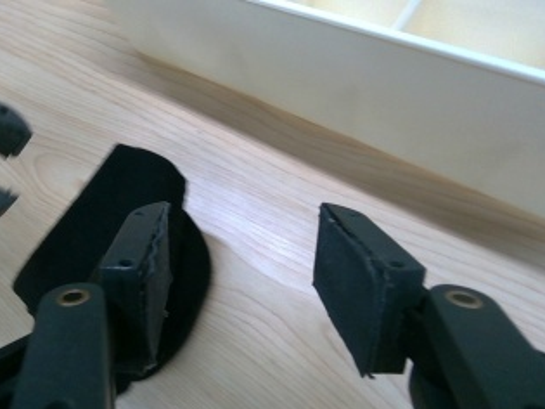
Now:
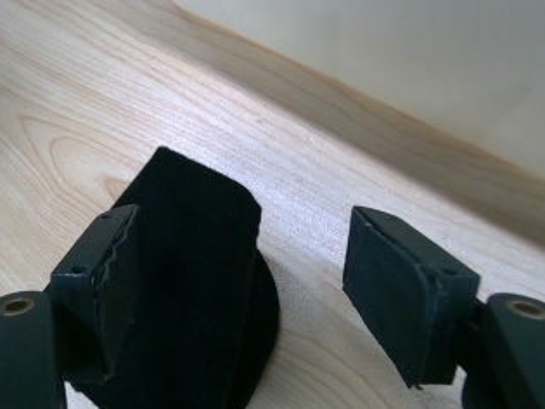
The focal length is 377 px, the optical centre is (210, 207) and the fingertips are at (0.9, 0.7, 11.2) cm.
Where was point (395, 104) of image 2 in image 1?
[298, 113]
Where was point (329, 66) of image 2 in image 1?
[247, 87]
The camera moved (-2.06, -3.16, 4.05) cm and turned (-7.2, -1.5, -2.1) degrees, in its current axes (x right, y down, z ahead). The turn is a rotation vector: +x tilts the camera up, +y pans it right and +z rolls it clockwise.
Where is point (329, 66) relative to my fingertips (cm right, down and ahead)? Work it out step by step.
Same point in image 1: (247, 87)
Lens distortion: small
Without the rotation = (247, 87) rotated by (7.2, 1.5, 2.1) degrees = (265, 34)
Shift in x = 265 - 329 = -64 px
Pixels from centre = 265 - 210 = 55 px
Depth = (focal length · move right - pixels from centre · move ahead) / shift = (377 · (-2.06) - 55 · 4.05) / (-64) = (-776.62 - 222.75) / (-64) = -999.37 / (-64) = 15.6 cm
Right of the camera = (x - centre x) · depth / focal length = (329 - 210) · 15.6 / 377 = 4.9 cm
Down from the camera = (y - centre y) · depth / focal length = (66 - 207) · 15.6 / 377 = -5.8 cm
From the fingertips = (right, down, depth) - fingertips = (4.9, -5.8, 15.6) - (0.9, 0.7, 11.2) = (4.0, -6.5, 4.4) cm
Between the fingers? no
